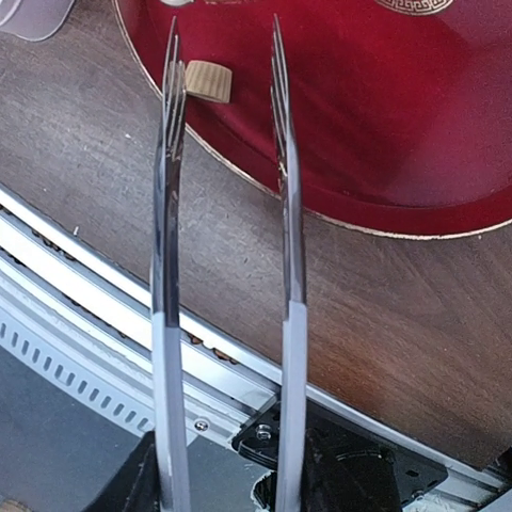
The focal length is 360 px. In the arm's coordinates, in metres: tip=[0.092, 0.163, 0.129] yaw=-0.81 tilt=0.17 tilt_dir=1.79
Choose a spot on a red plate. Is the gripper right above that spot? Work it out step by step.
Red plate: at (427, 116)
Spot straight below the gripper: (259, 278)
Gap right in the picture ≈ 0.090 m
Gap up in the picture ≈ 0.096 m
Picture right, in the arm's axes = (cos(yaw), sin(yaw)) = (cos(-0.81), sin(-0.81)) = (0.689, -0.724)
Picture up, in the arm's axes = (-sin(yaw), cos(yaw)) = (0.724, 0.689)
Move = gap right × picture right + gap up × picture up = 0.090 × (0.689, -0.724) + 0.096 × (0.724, 0.689) = (0.132, 0.001) m
Goal = tip + move = (0.092, 0.163) + (0.132, 0.001) = (0.224, 0.164) m
Length of the move = √(0.132² + 0.001²) = 0.132 m
Lined up (within 0.02 m)? 0.132 ≥ 0.02, so no
